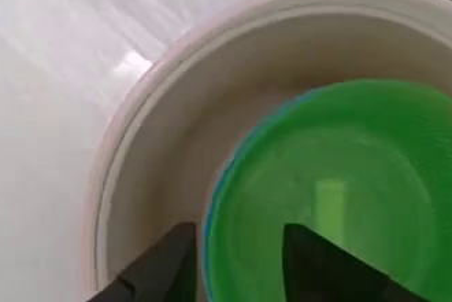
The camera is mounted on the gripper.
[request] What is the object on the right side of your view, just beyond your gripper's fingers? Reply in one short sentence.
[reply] It is a round green container, like a bowl or cup.
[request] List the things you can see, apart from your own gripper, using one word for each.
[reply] bowl, container, surface
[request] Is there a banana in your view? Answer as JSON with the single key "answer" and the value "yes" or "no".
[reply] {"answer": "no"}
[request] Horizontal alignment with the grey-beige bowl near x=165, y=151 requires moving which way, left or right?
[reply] Should be left.
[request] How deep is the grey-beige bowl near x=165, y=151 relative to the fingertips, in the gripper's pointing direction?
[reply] 3.4 in from the fingertips.
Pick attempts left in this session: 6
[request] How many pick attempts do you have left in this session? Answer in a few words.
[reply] 6 pick attempts
